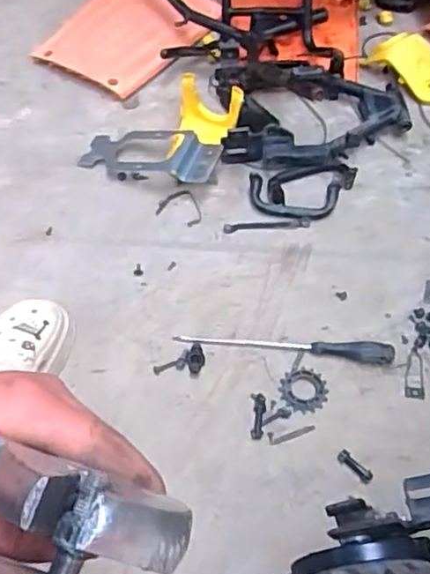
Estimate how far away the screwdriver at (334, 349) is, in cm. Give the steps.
Edge pixels: (174, 337), (392, 361)
Physical span parallel to the image plane ≈ 31.3 cm
Span in the image = √((392 - 174)² + (361 - 337)²) = 219 px
Focal length ≈ 640 px
Distance = focal length × physical span / span in the image = 640 × 31.3 / 219 = 91.5 cm
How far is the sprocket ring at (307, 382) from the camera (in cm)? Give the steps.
Edge pixels: (278, 390), (327, 390)
Physical span parallel to the image plane ≈ 6.8 cm
Span in the image = 327 - 278 = 49 px
Distance = focal length × physical span / span in the image = 640 × 6.8 / 49 = 88.8 cm
